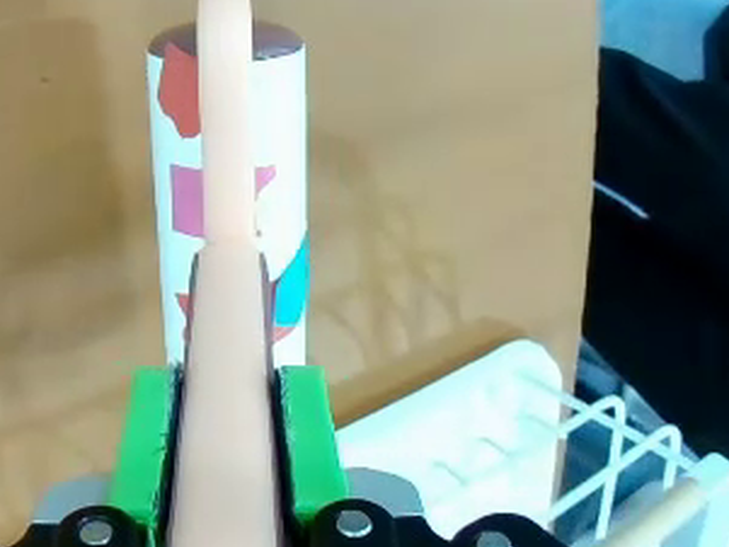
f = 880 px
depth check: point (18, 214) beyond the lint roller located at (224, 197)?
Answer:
yes
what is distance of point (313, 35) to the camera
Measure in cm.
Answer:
I'd say 30.3 cm.
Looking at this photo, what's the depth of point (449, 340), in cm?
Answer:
I'd estimate 40.4 cm.
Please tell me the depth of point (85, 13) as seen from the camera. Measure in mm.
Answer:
252 mm, roughly.
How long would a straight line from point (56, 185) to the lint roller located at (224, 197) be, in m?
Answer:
Straight line: 0.129 m.
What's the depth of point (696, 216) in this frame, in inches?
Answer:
I'd estimate 32.1 in.
